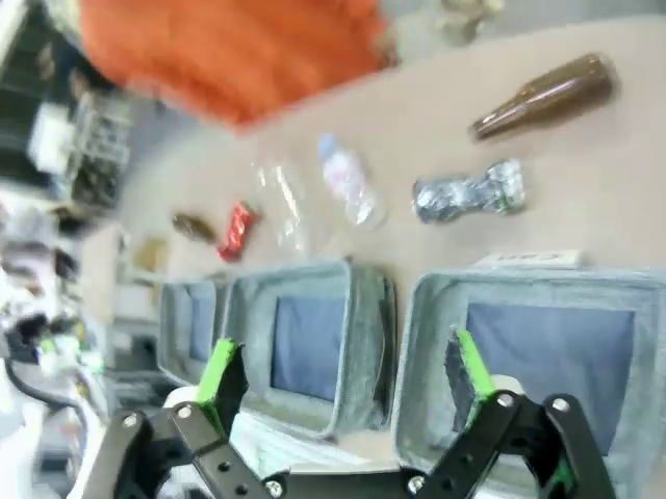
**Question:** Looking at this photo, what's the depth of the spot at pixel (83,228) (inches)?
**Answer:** 155.3 in.

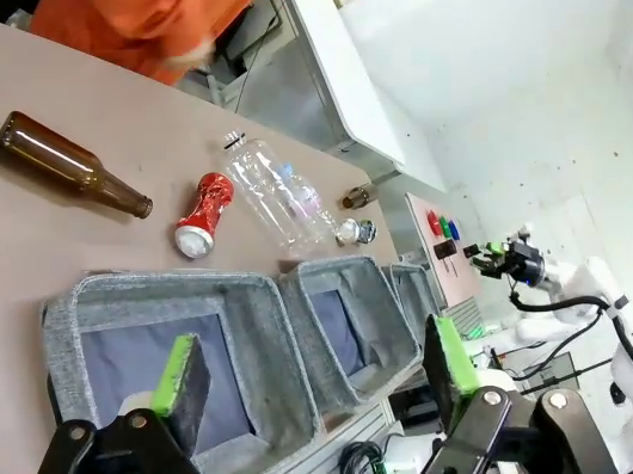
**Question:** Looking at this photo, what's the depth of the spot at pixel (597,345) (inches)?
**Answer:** 109.8 in.

